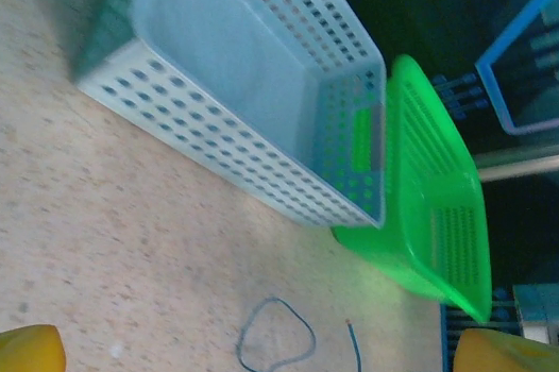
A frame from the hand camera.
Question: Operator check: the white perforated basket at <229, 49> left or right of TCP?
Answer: left

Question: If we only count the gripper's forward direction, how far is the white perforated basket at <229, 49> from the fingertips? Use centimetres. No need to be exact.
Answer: 33 centimetres

